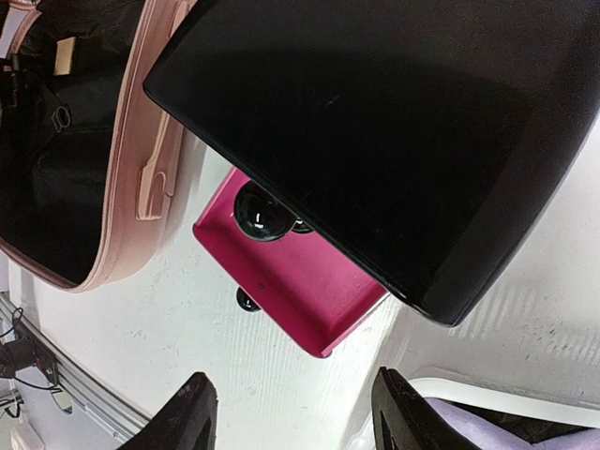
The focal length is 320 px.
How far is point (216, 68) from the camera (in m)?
0.118
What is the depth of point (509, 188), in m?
0.087
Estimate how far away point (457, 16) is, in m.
0.087
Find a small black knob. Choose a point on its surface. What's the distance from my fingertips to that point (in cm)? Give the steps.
Where the fingertips would meet: at (294, 387), depth ≈ 9.4 cm
Small black knob: at (265, 220), depth ≈ 14.0 cm
Ahead = object depth - fingertip depth = 14.0 - 9.4 = 4.6 cm
Right of the fingertips ≈ -1.2 cm
Down from the fingertips ≈ -5.4 cm
Straight-line distance = √(ahead² + right² + down²) = √(4.6² + (-1.2)² + (-5.4)²) = 7.2 cm
